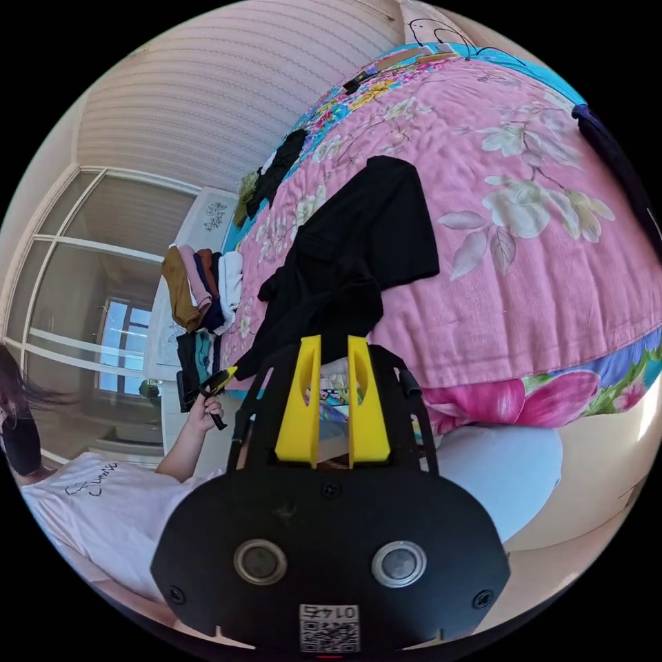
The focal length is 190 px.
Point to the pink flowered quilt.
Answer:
(525, 276)

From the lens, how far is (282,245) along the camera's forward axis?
495mm

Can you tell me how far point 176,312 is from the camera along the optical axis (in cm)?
62.0

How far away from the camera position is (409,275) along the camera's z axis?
18.9cm

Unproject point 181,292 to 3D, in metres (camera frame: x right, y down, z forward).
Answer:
(-0.538, -0.161, 0.565)

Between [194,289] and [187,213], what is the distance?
1.481 metres

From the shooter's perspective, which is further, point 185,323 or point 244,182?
point 244,182

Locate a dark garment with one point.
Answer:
[614, 158]

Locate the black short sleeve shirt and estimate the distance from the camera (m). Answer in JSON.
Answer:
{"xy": [358, 241], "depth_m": 0.243}

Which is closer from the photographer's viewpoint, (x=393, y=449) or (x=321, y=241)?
(x=393, y=449)

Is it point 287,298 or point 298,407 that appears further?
point 287,298

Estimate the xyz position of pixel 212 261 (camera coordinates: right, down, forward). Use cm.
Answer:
(-48.5, -31.4, 67.2)

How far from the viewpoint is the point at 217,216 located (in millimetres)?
1338

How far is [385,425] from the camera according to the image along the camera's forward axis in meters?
0.066

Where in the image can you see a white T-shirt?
(89,496)

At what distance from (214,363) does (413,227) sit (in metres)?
0.923

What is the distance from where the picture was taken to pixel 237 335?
0.634m

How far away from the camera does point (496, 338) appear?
0.128m

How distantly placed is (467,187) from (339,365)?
280 millimetres

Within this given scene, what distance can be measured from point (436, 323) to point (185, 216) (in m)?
2.133

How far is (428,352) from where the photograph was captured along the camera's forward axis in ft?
0.557
